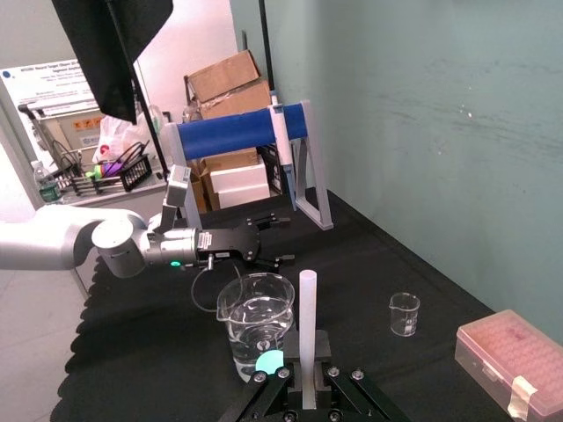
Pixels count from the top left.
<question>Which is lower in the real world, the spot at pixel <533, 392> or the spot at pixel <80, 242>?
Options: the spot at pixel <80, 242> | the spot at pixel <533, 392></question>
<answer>the spot at pixel <533, 392></answer>
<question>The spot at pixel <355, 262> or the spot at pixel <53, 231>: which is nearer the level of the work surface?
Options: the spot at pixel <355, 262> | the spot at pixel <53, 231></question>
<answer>the spot at pixel <355, 262></answer>
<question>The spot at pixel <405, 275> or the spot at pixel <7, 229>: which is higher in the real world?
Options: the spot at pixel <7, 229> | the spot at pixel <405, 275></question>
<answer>the spot at pixel <7, 229></answer>
